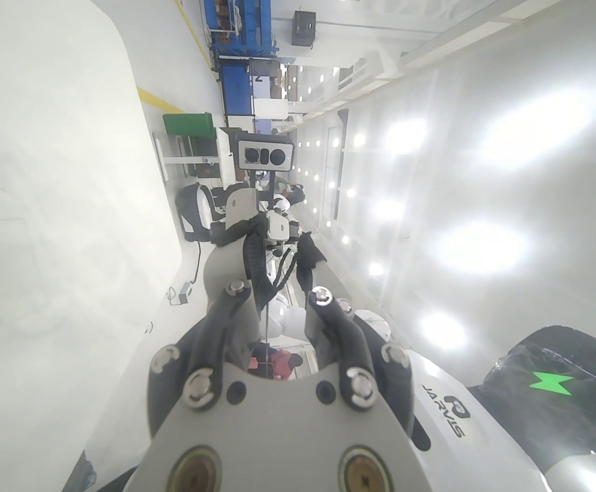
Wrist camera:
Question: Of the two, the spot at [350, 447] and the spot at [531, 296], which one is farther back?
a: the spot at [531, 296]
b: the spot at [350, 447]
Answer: a

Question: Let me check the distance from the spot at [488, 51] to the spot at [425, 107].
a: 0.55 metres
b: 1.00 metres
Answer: b

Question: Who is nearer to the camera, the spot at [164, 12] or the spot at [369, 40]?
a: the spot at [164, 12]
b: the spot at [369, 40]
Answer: a

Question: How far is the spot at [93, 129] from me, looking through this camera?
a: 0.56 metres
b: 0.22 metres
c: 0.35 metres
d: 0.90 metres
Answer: c

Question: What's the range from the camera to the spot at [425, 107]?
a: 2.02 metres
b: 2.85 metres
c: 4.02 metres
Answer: c

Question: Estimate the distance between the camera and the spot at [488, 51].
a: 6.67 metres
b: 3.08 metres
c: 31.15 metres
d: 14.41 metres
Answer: b

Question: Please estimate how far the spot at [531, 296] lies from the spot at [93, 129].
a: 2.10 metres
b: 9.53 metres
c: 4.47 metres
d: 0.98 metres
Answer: c

